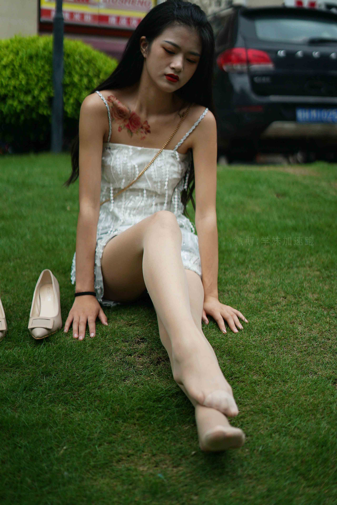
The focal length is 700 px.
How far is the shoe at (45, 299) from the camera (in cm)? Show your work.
Opposite edges: (48, 269), (37, 339)
True size parallel to the image plane ≈ 18.1 cm
Size in pixels = √((48 − 37)² + (339 − 269)²) = 71 px
Distance = focal length × true size / size in pixels = 700 × 18.1 / 71 = 178.5 cm
